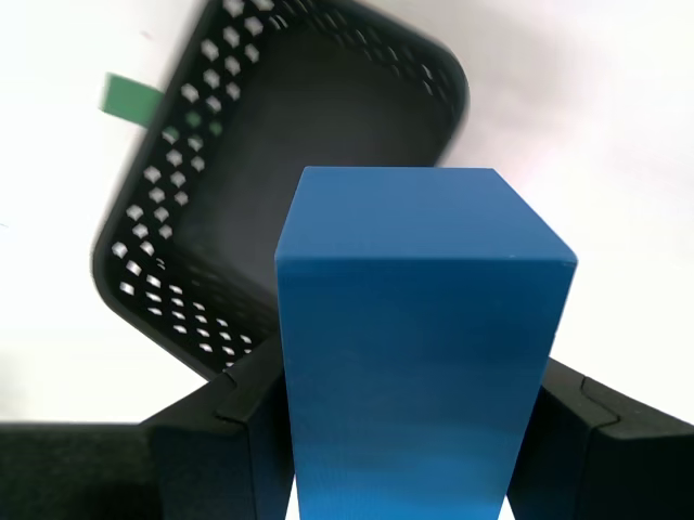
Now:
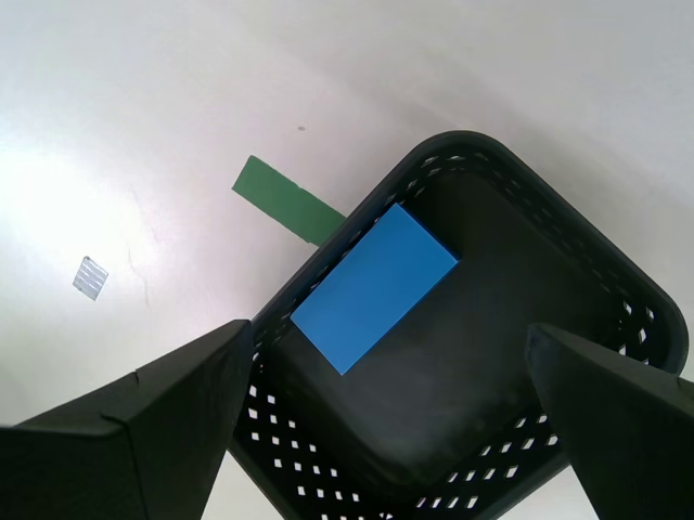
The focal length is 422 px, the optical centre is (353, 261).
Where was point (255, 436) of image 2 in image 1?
[155, 311]
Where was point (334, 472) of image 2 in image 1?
[248, 337]
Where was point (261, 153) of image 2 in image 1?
[114, 68]
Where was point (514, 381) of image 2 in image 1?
hidden
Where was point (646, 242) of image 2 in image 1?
[456, 34]
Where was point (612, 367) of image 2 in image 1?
on the gripper
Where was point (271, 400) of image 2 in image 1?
[176, 288]
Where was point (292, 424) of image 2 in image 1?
[199, 304]
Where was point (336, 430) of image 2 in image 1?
[243, 301]
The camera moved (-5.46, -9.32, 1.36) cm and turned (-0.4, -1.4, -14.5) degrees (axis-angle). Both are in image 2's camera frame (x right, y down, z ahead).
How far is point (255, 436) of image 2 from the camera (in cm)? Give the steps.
Match in image 1: (155, 311)
Lens distortion: small
Corrected for the turn = (155, 311) rotated by (0.4, 1.4, 14.5) degrees = (162, 258)
Parallax in y = 258 - 436 = -178 px
Pixels from centre = 258 - 261 = -3 px
Depth = (focal length · move down - pixels from centre · move ahead) / parallax = (422 · (-9.32) - (-3) · 1.36) / (-178) = (-3933.04 - (-4.08)) / (-178) = -3928.96 / (-178) = 22.1 cm
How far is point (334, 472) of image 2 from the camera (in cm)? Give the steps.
Match in image 1: (248, 337)
Lens distortion: small
Corrected for the turn = (248, 337) rotated by (0.4, 1.4, 14.5) degrees = (244, 306)
Parallax in y = 306 - 472 = -166 px
Pixels from centre = 306 - 261 = 45 px
Depth = (focal length · move down - pixels from centre · move ahead) / parallax = (422 · (-9.32) - 45 · 1.36) / (-166) = (-3933.04 - 61.2) / (-166) = -3994.24 / (-166) = 24.1 cm
